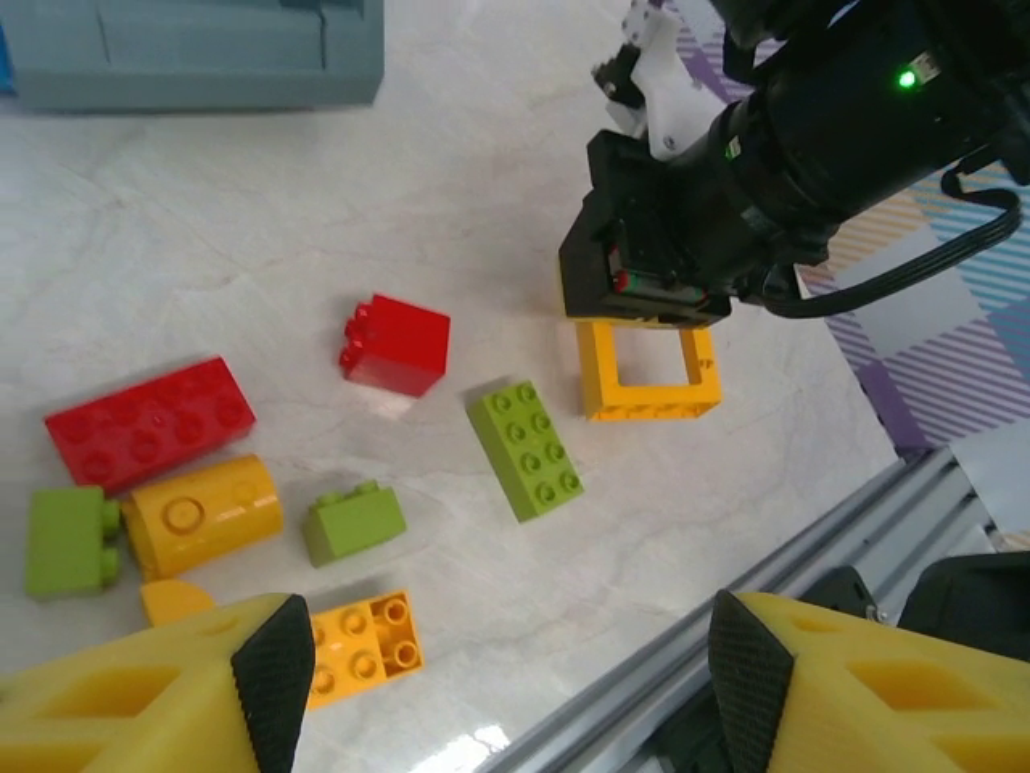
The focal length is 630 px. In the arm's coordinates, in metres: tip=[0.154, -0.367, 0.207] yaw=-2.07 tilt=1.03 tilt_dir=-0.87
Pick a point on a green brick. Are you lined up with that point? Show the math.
Green brick: pixel (520, 442)
Spot straight below the gripper: (259, 678)
Error right in the picture ≈ 0.099 m
Error up in the picture ≈ 0.104 m
Picture right, in the arm's axes = (cos(yaw), sin(yaw)) = (cos(-2.07), sin(-2.07)) = (-0.479, -0.878)
Picture up, in the arm's axes = (-sin(yaw), cos(yaw)) = (0.878, -0.479)
Move = error right × picture right + error up × picture up = 0.099 × (-0.479, -0.878) + 0.104 × (0.878, -0.479) = (0.044, -0.137) m
Target = tip + move = (0.154, -0.367) + (0.044, -0.137) = (0.198, -0.504) m
Distance to move = √(0.044² + (-0.137)²) = 0.144 m
Lined up (within 0.02 m)? 0.144 ≥ 0.02, so no
